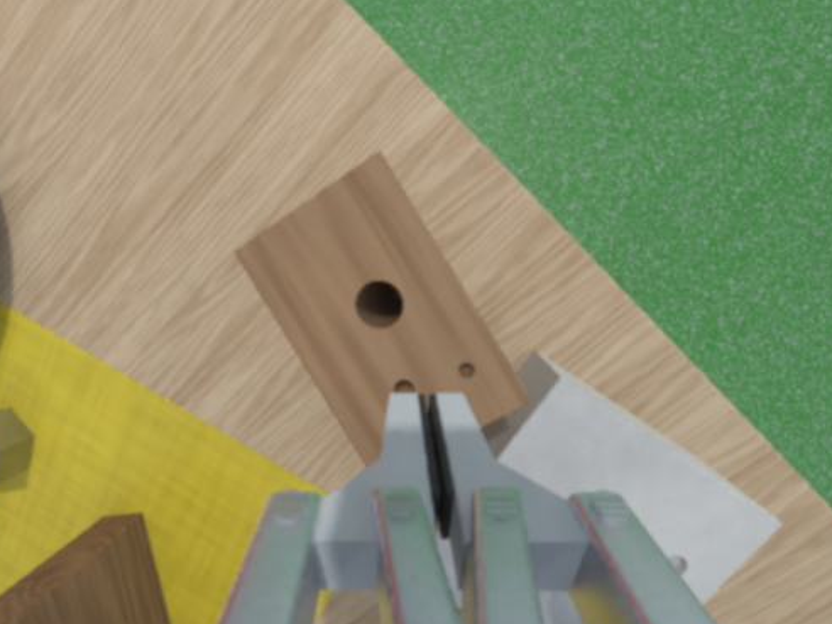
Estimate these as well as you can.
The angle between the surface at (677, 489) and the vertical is 90°.
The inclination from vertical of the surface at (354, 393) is 90°.
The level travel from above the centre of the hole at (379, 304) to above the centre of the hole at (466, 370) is 31 millimeters.
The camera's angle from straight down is 8°.
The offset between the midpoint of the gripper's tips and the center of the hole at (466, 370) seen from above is 10 millimeters.
